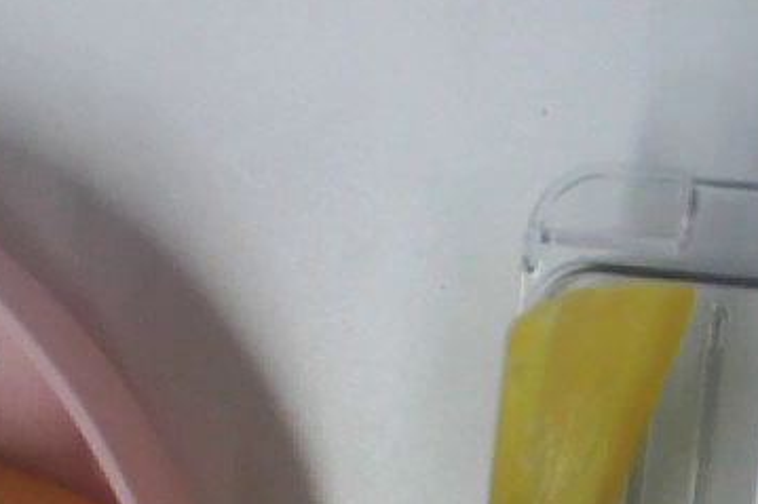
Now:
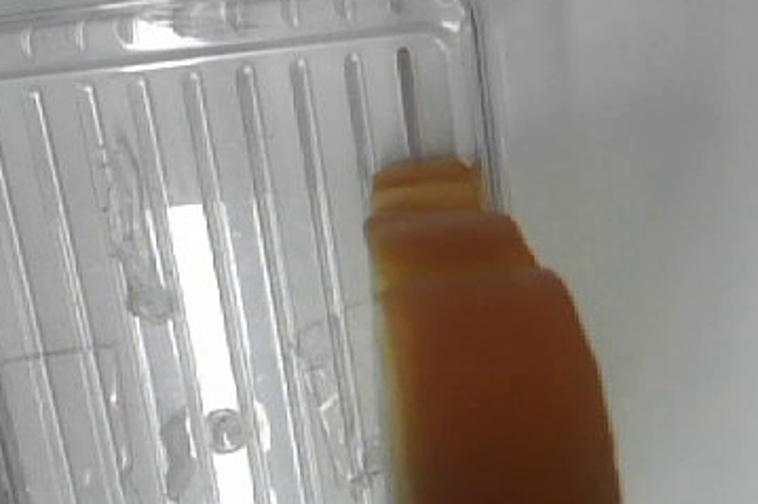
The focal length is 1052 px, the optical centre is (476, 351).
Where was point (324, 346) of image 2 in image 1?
out of view
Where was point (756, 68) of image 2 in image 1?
out of view
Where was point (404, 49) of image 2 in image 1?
out of view
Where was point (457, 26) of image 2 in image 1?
out of view
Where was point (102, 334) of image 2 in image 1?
out of view
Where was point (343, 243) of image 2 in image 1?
out of view
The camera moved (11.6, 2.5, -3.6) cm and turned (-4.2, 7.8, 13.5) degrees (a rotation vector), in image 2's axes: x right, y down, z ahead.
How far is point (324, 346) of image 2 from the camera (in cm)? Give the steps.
Same point in image 1: out of view, so can't triangulate
Depth ≈ 23.2 cm
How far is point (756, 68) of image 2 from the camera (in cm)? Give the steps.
Same point in image 1: out of view, so can't triangulate
Depth ≈ 21.7 cm
